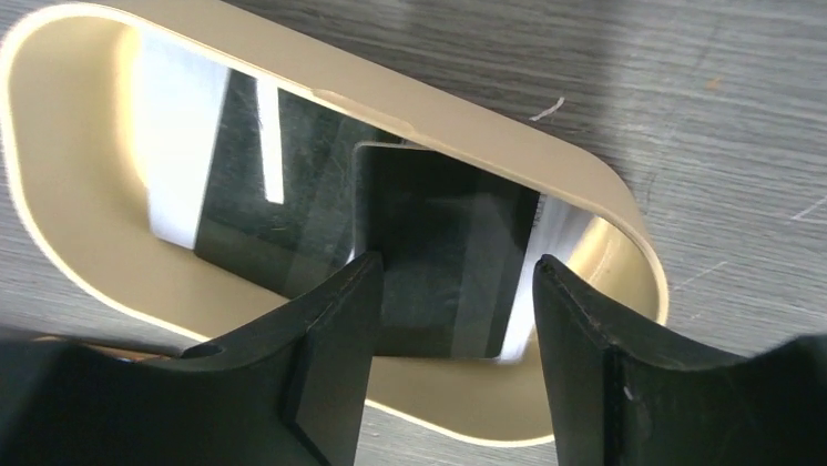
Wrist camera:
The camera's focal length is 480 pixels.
teleop check: sideways distance from claw to the oval tan tray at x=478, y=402?

0.8 centimetres right

Range to the oval tan tray?

17.2 centimetres

